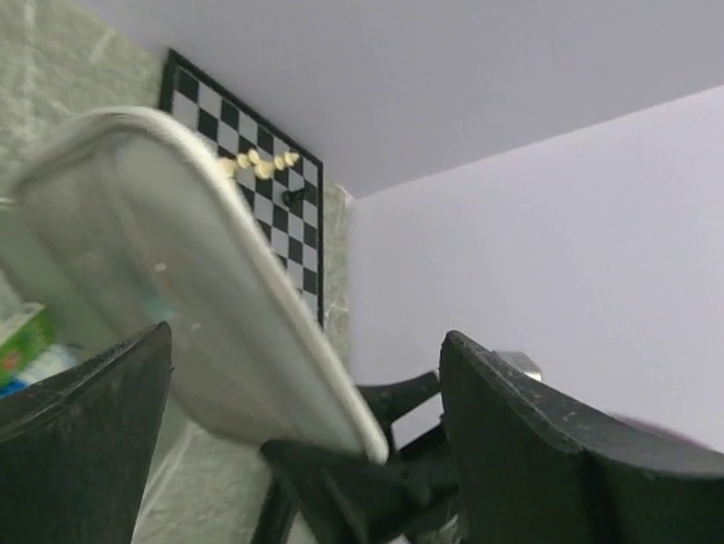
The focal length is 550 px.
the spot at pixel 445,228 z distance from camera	89.9 centimeters
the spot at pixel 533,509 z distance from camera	8.3 centimeters
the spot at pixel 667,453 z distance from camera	7.2 centimeters
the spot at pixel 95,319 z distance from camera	43.0 centimeters
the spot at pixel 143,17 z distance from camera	59.1 centimeters
